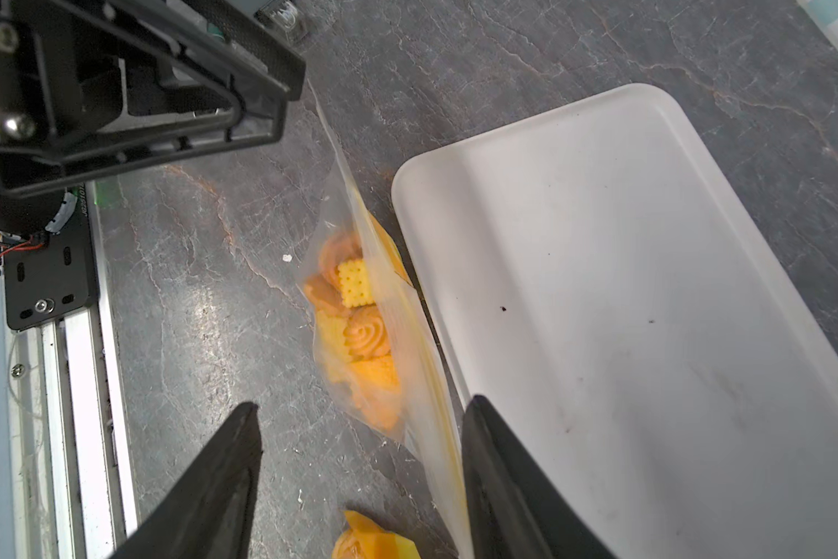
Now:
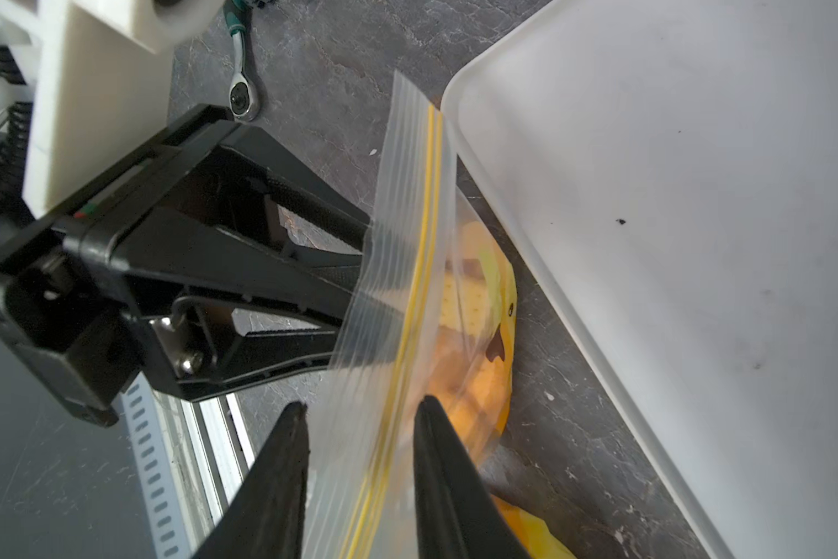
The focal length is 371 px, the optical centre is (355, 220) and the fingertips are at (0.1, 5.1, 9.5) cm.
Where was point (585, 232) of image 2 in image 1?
[478, 310]
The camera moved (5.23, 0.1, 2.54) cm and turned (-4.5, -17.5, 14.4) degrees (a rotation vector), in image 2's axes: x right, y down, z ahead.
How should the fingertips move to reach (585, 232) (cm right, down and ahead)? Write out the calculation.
In image 1: (478, 310)
Lens distortion: small
Corrected for the turn = (478, 310) rotated by (4.5, 17.5, -14.4) degrees = (638, 239)
Parallax in x = 638 - 585 = 53 px
Pixels from centre = 638 - 355 = 283 px
Depth = (focal length × move right - pixels from centre × move ahead) / parallax = (371 × 5.23 - 283 × 2.54) / 53 = (1940.33 - 718.82) / 53 = 1221.51 / 53 = 23.0 cm
Right of the camera = (x - centre x) × depth / focal length = (585 - 355) × 23.0 / 371 = 14.3 cm
Down from the camera = (y - centre y) × depth / focal length = (232 - 220) × 23.0 / 371 = 0.7 cm
From the fingertips = (right, down, depth) - fingertips = (14.3, 0.7, 23.0) - (0.1, 5.1, 9.5) = (14.2, -4.4, 13.5) cm
Between the fingers? no
